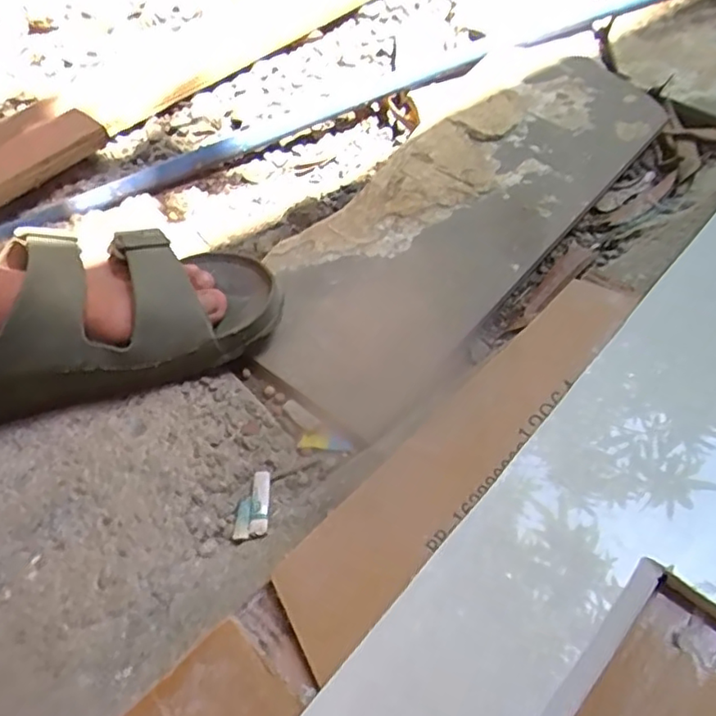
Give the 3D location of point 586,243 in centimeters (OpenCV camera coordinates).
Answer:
(18.6, -9.3, 50.7)

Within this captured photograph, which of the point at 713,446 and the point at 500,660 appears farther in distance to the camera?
the point at 713,446

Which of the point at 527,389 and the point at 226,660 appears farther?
the point at 527,389

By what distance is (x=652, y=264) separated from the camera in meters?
0.451

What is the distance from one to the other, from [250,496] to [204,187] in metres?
0.348

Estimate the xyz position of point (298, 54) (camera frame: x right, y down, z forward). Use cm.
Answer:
(-7.4, -37.8, 77.4)

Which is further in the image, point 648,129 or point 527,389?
point 648,129

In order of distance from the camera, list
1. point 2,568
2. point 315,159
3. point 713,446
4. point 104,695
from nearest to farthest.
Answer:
point 104,695
point 2,568
point 315,159
point 713,446

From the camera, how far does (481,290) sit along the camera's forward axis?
477 mm

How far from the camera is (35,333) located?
40.0cm

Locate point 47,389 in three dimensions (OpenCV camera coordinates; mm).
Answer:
(-210, 21, 421)

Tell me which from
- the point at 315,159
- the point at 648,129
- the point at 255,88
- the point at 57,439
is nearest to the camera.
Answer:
the point at 57,439

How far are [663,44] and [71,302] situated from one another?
634mm

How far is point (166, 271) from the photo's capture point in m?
0.437

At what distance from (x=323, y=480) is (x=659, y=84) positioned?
1.680ft

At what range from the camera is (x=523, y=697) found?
0.273 metres

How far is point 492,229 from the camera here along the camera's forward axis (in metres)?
0.507

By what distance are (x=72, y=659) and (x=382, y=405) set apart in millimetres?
235

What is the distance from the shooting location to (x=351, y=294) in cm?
48.5

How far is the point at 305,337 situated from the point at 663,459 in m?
2.489

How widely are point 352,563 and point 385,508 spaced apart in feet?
0.126

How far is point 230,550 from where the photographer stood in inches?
14.44

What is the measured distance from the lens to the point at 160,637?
33.5 cm
